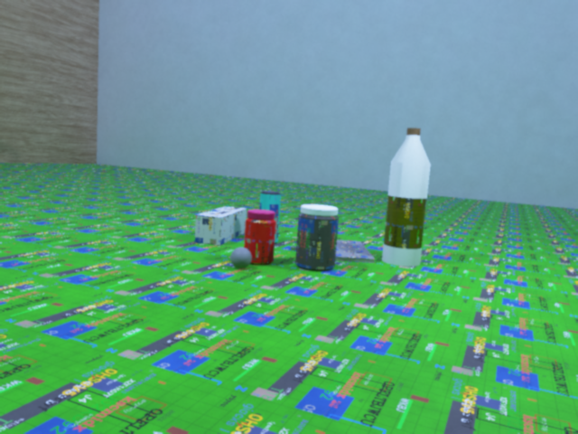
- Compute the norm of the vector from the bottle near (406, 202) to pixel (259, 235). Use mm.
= 343
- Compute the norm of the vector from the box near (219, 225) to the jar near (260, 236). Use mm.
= 220
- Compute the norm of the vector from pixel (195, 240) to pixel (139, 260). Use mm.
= 235
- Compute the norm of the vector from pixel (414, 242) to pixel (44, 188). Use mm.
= 1825
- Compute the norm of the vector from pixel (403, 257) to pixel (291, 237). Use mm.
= 380
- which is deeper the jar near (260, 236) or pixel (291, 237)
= pixel (291, 237)
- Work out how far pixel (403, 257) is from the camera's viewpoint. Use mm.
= 1112
